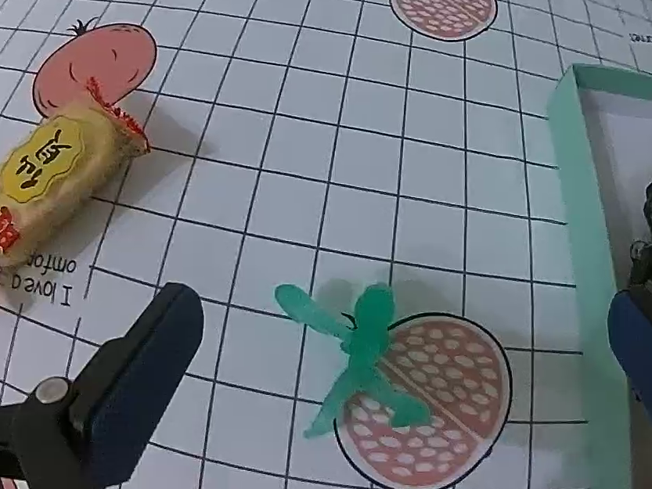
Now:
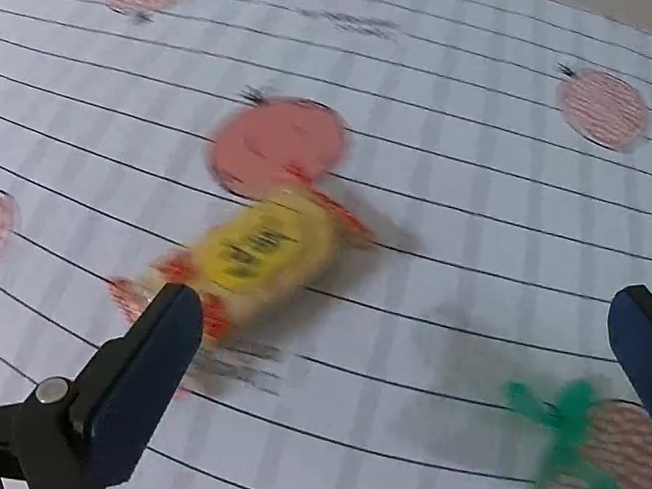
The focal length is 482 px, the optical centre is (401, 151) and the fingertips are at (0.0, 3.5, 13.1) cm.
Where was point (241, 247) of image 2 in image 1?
[31, 161]
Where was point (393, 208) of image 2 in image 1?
[191, 115]
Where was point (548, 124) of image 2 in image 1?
[374, 21]
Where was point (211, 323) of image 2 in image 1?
[2, 234]
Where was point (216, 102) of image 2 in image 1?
[47, 38]
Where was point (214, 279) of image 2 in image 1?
[9, 194]
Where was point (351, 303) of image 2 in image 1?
[138, 210]
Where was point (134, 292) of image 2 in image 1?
out of view
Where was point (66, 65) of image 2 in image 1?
out of view
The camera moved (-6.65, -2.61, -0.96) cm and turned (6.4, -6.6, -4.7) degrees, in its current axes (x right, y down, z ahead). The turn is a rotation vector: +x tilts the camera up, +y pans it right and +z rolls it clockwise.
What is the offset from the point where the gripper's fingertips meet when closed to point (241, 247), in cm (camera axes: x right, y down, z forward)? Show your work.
In image 1: (31, 161)
Lens distortion: too large to triangulate
Estimated depth: about 17.1 cm
Right of the camera: about -6.0 cm
Down from the camera: about 3.6 cm
From the fingertips = (right, down, depth) - fingertips = (-6.0, 3.6, 17.1) - (0.0, 3.5, 13.1) = (-6.0, 0.1, 4.0) cm
Would closing now pinch that exact spot? no
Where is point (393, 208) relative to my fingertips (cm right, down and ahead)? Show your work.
In image 1: (191, 115)
Lens distortion: too large to triangulate
Estimated depth: about 22.1 cm
Right of the camera = (x - centre x) * depth / focal length = (393 - 401) * 22.1 / 482 = -0.4 cm
Down from the camera = (y - centre y) * depth / focal length = (208 - 151) * 22.1 / 482 = 2.6 cm
From the fingertips = (right, down, depth) - fingertips = (-0.4, 2.6, 22.1) - (0.0, 3.5, 13.1) = (-0.4, -0.9, 9.0) cm
Would closing now pinch that exact spot? no
